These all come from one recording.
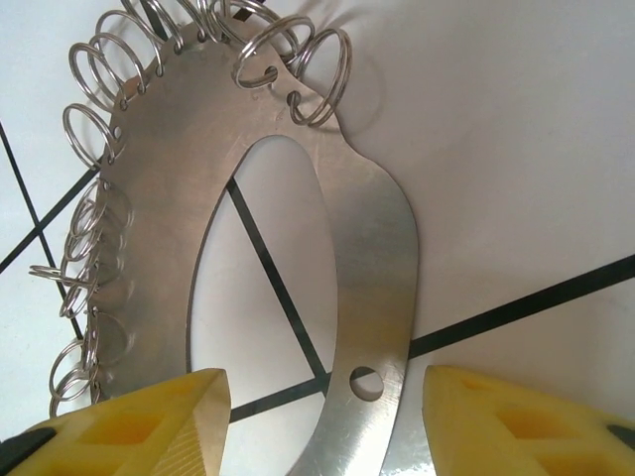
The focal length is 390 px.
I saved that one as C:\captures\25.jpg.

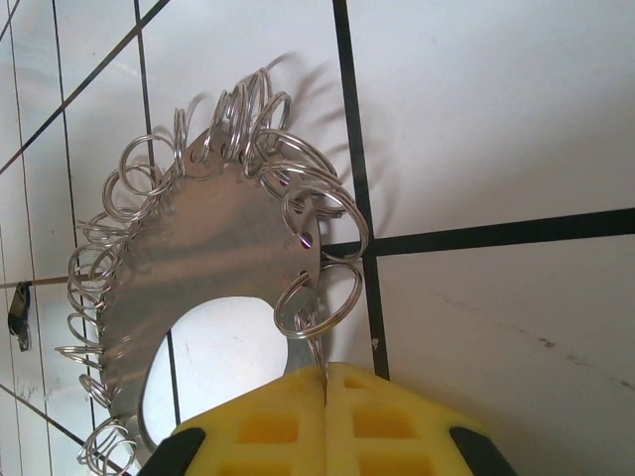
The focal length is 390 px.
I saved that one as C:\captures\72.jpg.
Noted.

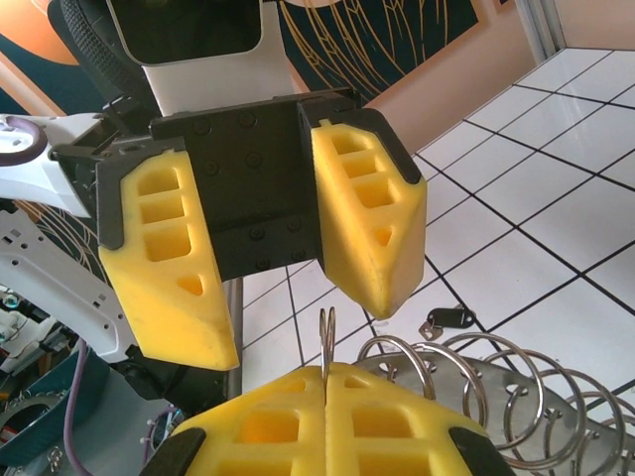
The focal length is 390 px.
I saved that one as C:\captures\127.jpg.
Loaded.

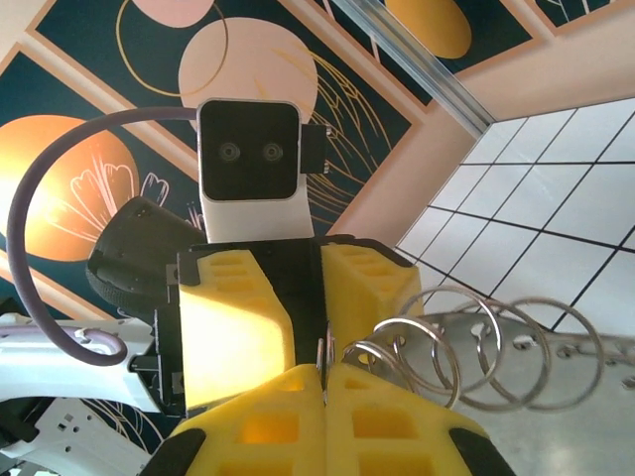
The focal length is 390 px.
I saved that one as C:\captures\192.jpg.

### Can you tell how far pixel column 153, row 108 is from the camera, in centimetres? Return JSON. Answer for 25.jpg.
{"result_cm": 12.6}

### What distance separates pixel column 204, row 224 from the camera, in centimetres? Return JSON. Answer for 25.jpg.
{"result_cm": 12.0}

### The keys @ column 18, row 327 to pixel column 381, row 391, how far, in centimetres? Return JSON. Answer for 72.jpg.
{"result_cm": 34.2}

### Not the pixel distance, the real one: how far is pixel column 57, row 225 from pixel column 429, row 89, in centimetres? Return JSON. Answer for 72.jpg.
{"result_cm": 25.2}

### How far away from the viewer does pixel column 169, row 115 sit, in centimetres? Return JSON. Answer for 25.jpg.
{"result_cm": 12.3}

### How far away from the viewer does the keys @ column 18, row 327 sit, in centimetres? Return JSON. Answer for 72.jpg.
{"result_cm": 30.7}

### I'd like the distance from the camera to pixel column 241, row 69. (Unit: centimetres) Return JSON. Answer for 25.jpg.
{"result_cm": 10.8}

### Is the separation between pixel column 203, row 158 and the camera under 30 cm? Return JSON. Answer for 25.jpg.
{"result": true}

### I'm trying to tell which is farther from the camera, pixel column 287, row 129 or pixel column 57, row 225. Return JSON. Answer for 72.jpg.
{"result": "pixel column 57, row 225"}

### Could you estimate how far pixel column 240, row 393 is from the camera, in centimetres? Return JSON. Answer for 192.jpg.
{"result_cm": 10.0}

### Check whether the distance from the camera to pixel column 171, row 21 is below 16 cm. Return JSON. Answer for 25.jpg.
{"result": true}

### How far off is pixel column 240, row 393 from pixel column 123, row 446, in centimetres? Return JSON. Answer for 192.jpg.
{"result_cm": 46.4}

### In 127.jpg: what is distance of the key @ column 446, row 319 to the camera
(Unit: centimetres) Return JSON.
{"result_cm": 40.4}

